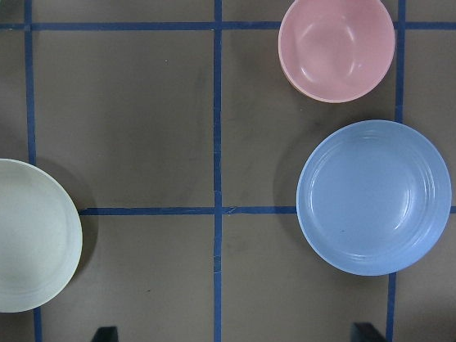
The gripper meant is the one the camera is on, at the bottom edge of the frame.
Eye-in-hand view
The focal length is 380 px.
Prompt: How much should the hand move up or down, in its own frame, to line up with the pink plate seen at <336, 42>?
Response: up 0.216 meters

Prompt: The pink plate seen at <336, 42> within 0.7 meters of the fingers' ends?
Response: yes

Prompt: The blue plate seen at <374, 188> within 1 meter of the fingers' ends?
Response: yes

